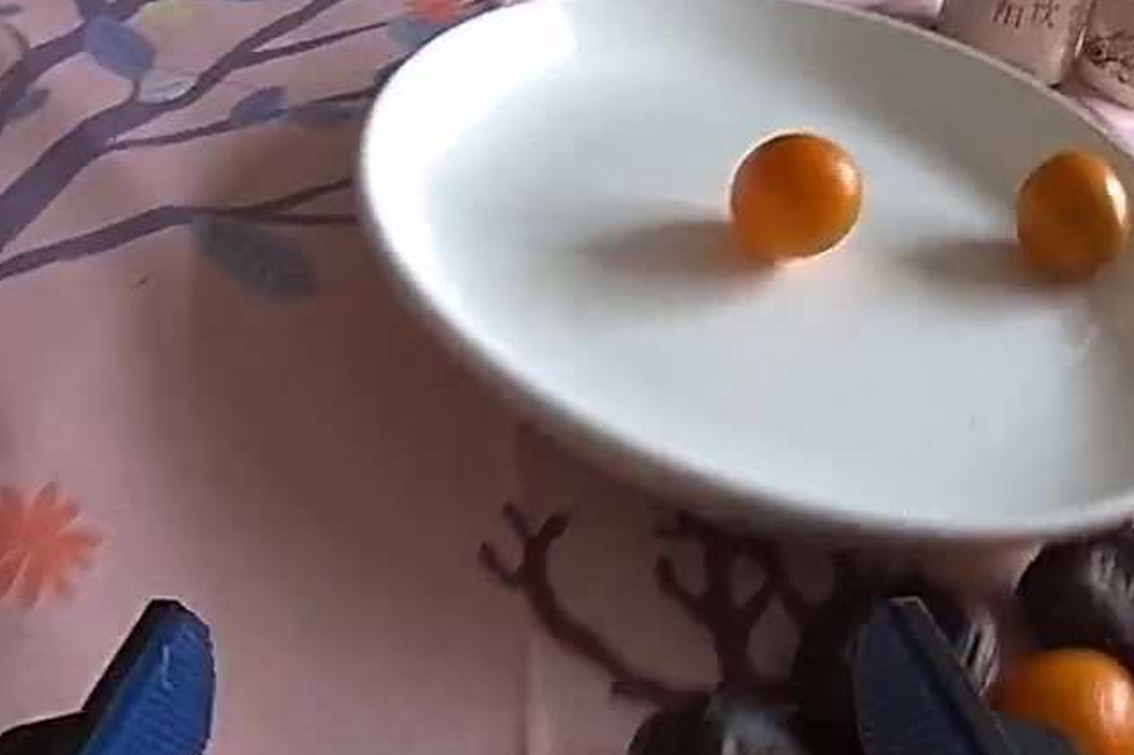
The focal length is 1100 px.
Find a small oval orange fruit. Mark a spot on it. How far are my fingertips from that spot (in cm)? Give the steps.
Where the fingertips would meet: pixel (529, 629), depth ~ 13.1 cm
Small oval orange fruit: pixel (798, 186), depth ~ 29.0 cm
Ahead = object depth - fingertip depth = 29.0 - 13.1 = 15.9 cm
Right of the fingertips ~ 7.3 cm
Down from the fingertips ~ -7.7 cm
Distance = sqrt(ahead**2 + right**2 + down**2) = sqrt(15.9**2 + 7.3**2 + (-7.7)**2) = 19.1 cm
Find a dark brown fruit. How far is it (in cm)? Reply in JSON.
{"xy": [1117, 589], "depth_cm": 21.2}
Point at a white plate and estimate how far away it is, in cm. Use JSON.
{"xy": [918, 387], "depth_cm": 27.7}
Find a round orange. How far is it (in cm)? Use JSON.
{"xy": [1086, 695], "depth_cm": 17.8}
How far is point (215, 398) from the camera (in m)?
0.253
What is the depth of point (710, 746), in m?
0.164
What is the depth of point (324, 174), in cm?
33.3
